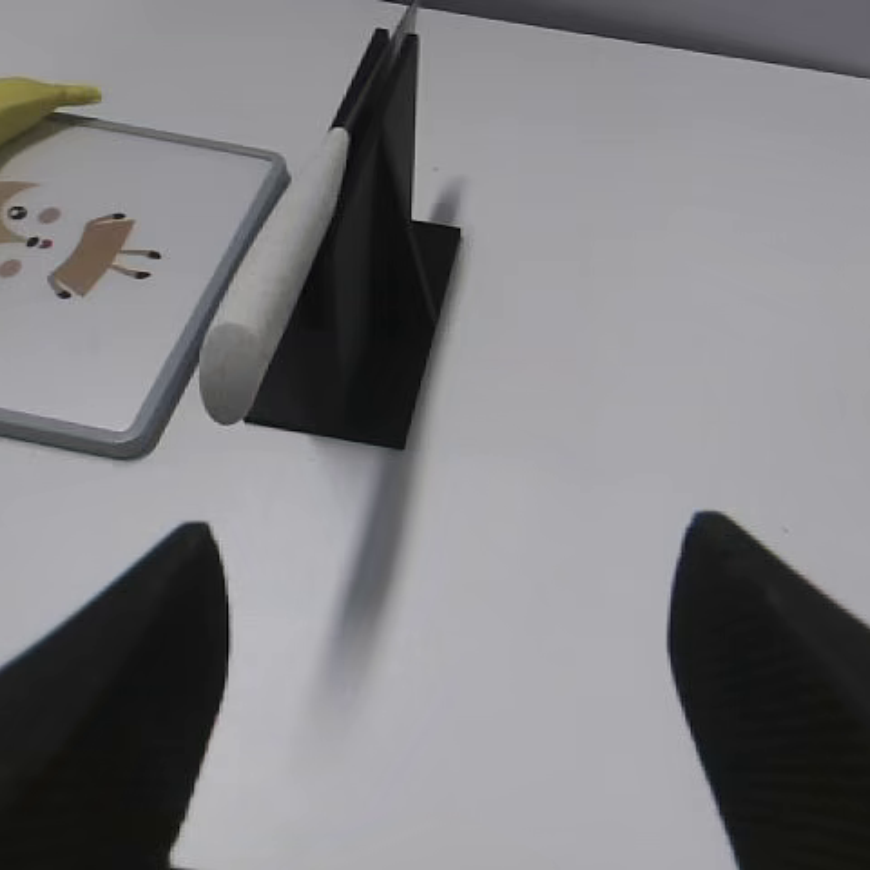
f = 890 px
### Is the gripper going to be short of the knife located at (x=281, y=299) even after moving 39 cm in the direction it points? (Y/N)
N

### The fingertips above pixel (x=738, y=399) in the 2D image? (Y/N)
N.

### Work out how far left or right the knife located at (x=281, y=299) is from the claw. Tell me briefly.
About 5.2 cm to the left, I think.

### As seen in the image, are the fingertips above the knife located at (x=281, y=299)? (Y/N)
N.

